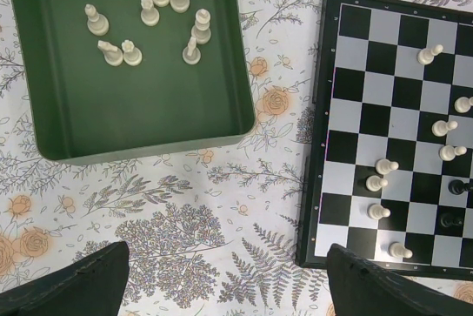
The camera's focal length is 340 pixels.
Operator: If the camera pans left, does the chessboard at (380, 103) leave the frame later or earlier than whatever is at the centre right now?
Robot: earlier
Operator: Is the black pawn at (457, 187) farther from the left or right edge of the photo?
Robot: left
